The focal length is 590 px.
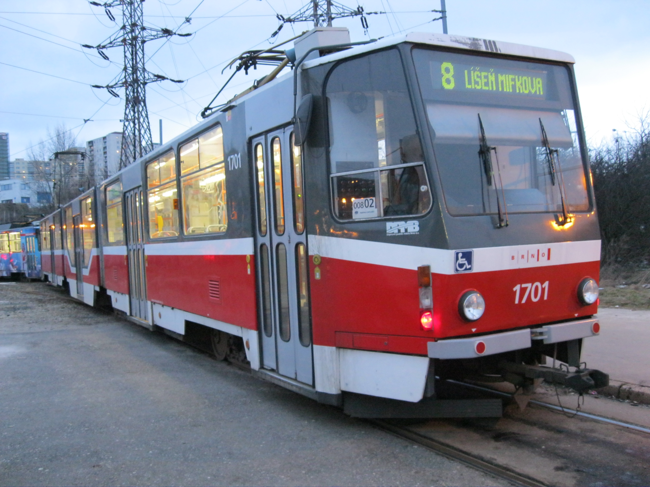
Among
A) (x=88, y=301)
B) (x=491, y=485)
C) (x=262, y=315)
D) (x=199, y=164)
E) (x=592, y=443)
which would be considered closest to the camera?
(x=491, y=485)

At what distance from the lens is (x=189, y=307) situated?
801cm

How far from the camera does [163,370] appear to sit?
26.6 ft

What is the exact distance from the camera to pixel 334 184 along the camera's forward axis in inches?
196

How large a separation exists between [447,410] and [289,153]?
2.64 meters

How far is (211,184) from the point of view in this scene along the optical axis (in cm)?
713

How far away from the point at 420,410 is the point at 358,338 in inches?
30.3

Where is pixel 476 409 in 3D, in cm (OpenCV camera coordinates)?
(121, 132, 473)

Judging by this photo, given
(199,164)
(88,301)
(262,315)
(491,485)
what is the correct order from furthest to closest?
(88,301), (199,164), (262,315), (491,485)

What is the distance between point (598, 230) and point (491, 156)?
138 centimetres

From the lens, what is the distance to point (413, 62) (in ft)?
14.9

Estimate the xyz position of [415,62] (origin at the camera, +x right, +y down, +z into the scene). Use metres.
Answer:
(0.70, -1.40, 4.56)

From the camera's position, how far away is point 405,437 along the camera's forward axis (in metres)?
4.95

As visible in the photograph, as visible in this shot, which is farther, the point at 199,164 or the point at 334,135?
the point at 199,164

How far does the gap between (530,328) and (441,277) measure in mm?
1005

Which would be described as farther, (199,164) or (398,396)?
(199,164)

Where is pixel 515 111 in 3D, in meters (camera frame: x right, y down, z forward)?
(1.58, -1.10, 4.92)

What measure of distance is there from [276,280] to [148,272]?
475cm

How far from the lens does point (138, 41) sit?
24.5 m

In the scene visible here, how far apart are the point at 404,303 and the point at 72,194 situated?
185ft

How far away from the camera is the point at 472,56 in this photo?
4801 mm

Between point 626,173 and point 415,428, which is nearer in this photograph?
point 415,428

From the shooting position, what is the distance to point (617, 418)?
5.40 meters
